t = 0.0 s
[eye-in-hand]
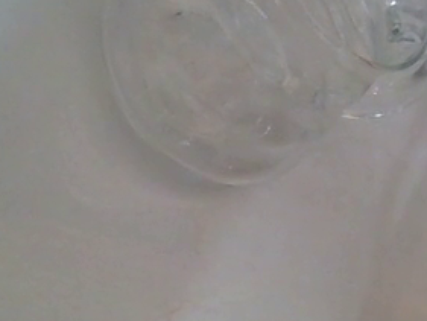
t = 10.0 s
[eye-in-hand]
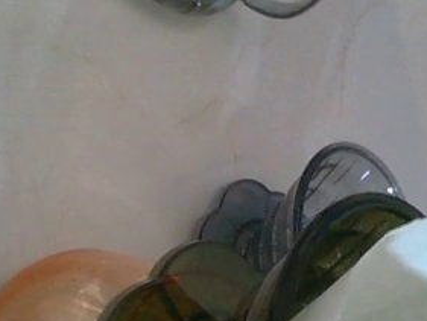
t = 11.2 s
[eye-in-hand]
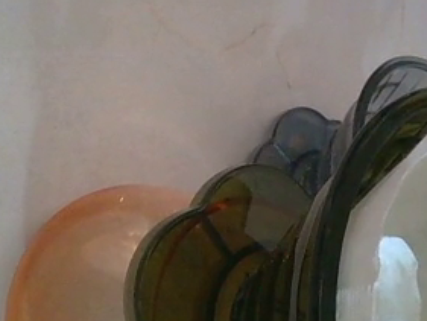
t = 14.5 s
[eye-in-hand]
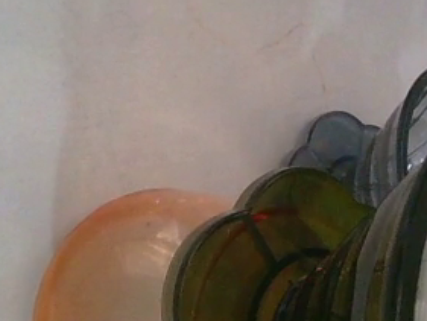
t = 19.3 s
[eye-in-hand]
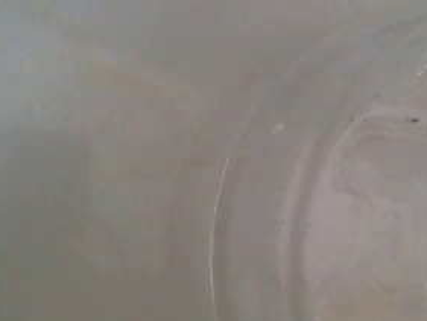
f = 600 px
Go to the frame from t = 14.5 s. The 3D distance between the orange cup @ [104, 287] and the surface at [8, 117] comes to 7.2 cm.
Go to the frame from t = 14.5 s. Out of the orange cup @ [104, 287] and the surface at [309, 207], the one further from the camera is the orange cup @ [104, 287].
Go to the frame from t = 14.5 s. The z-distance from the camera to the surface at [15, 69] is 23.3 cm.
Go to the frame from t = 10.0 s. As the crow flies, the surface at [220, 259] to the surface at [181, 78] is 16.3 cm.
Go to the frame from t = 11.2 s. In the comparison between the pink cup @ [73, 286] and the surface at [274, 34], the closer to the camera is the pink cup @ [73, 286].
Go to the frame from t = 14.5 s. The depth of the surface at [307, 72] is 32.0 cm.
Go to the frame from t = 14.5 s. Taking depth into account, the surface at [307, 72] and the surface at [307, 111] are 2.2 cm apart.
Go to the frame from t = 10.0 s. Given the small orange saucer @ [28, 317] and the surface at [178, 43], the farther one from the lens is the surface at [178, 43].
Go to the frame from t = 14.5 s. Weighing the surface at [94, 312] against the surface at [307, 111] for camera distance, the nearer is the surface at [94, 312].
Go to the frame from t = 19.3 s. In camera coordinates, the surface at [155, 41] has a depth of 13.1 cm.
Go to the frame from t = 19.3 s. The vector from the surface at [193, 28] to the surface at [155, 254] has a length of 5.0 cm.
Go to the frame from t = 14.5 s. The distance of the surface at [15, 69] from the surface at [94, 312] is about 9.6 cm.
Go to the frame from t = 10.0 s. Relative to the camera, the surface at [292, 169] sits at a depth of 39.9 cm.
